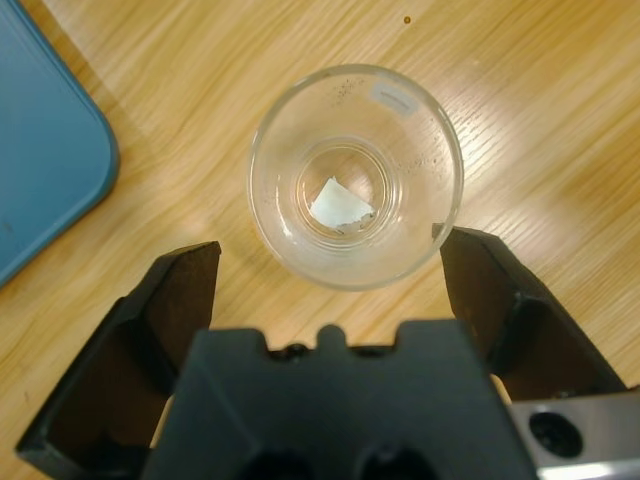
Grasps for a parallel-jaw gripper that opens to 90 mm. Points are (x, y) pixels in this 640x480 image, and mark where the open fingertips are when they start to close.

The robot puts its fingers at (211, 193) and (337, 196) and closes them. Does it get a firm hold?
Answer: Yes

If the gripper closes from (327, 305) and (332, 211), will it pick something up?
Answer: Yes

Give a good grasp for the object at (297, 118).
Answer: [[336, 155], [486, 145]]

